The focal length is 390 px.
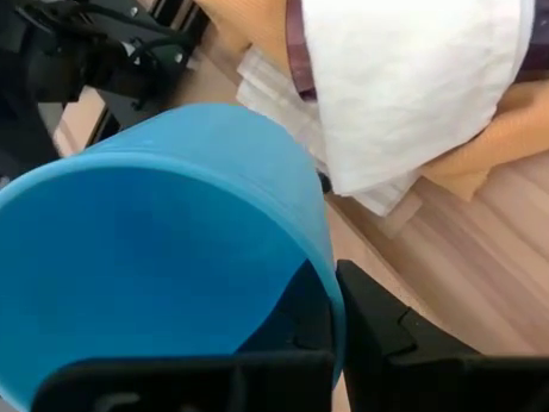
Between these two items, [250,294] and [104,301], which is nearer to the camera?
[104,301]

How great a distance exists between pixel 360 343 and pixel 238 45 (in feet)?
1.186

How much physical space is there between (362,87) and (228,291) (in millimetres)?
134

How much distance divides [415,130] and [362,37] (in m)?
0.059

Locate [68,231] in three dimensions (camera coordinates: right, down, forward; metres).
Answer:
(-0.063, 0.008, 0.124)

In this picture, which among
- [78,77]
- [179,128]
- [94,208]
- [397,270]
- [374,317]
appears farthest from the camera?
[78,77]

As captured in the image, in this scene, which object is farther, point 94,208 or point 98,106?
point 98,106

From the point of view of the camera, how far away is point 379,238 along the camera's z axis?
0.319 metres

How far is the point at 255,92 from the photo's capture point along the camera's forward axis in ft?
1.180

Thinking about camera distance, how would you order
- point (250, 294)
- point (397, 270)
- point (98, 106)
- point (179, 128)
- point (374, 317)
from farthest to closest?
point (98, 106) > point (397, 270) > point (250, 294) > point (179, 128) > point (374, 317)

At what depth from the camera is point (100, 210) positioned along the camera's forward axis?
0.139 m

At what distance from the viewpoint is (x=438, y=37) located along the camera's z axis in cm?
19.8

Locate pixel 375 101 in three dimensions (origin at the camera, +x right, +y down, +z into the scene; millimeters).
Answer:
(57, -59, 216)

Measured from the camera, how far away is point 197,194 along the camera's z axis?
164mm

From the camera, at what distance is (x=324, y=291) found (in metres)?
0.083

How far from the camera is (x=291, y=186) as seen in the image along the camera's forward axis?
0.100m

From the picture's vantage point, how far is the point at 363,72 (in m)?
0.214

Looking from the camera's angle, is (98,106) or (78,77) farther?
(98,106)

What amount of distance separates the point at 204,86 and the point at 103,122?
176mm

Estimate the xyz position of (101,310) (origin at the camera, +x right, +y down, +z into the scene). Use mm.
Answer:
(-59, 36, 136)

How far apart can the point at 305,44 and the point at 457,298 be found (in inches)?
8.29

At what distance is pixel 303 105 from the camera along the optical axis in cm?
33.6

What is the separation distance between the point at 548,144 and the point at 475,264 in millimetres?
96
